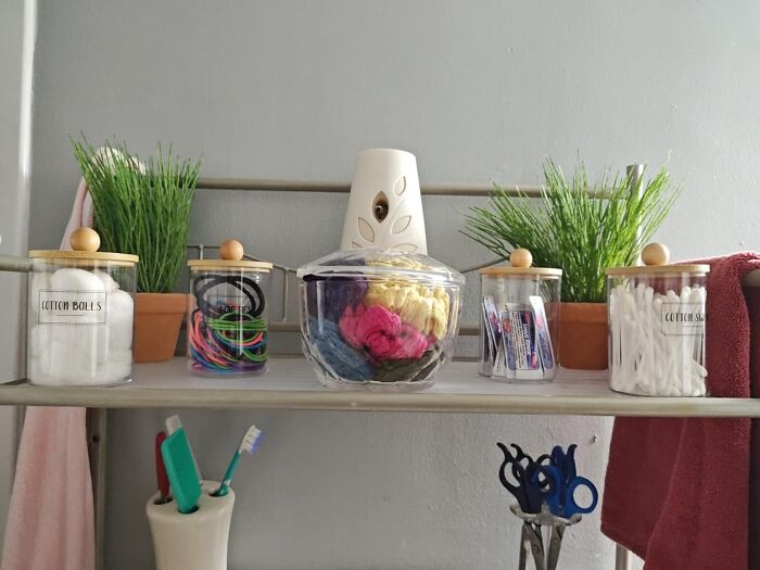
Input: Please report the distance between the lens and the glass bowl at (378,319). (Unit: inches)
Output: 22.0 in
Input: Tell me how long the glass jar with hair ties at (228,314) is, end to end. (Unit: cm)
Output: 11.6 cm
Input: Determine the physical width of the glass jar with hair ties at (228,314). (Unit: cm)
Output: 6.8 cm
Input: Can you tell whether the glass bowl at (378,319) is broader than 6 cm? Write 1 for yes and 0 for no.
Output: 1
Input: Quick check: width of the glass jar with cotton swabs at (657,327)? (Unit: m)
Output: 0.075 m
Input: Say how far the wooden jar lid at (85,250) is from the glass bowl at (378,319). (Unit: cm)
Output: 22.9 cm
